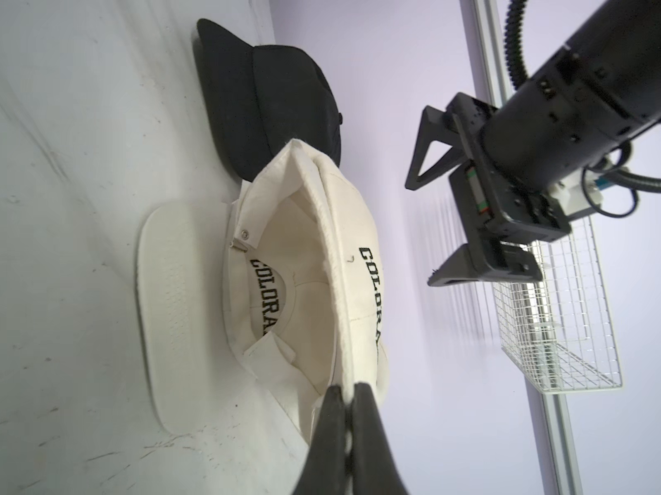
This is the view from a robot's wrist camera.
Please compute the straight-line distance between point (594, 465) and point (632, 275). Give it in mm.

~297 mm

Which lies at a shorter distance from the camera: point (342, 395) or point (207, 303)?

Point (342, 395)

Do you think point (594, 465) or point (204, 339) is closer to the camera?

Point (204, 339)

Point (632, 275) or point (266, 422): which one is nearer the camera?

Point (266, 422)

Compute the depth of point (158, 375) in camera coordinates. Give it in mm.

~216 mm

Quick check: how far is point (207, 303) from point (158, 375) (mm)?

~71 mm

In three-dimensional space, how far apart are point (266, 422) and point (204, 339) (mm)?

~138 mm

